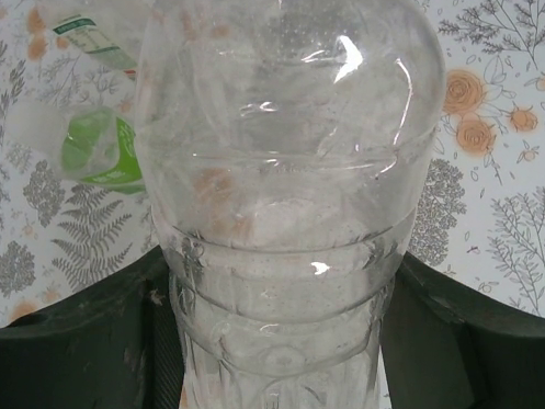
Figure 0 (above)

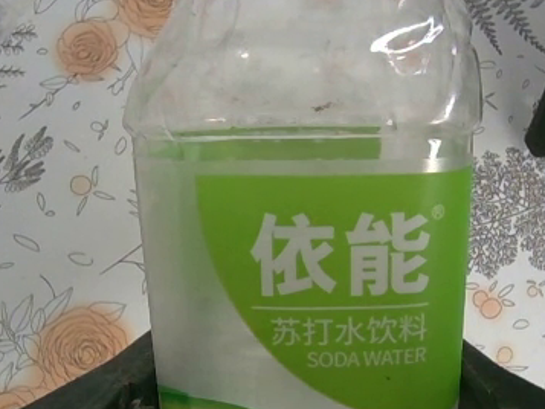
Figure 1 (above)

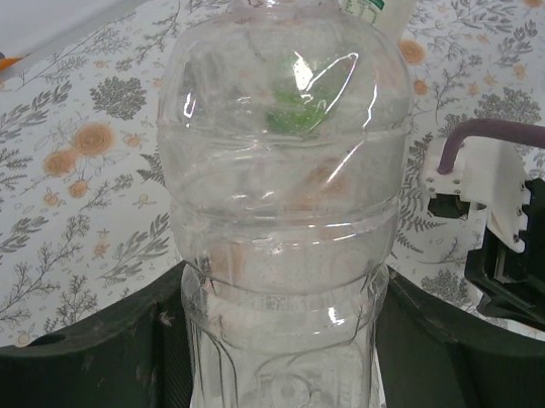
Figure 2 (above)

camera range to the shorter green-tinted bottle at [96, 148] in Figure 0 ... 32.7cm
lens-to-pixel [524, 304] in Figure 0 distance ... 32.3cm
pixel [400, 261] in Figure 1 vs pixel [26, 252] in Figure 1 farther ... Pixel [26, 252] in Figure 1
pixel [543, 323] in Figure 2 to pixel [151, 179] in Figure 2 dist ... 36.0cm
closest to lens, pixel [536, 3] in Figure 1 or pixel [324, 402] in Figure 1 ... Pixel [324, 402] in Figure 1
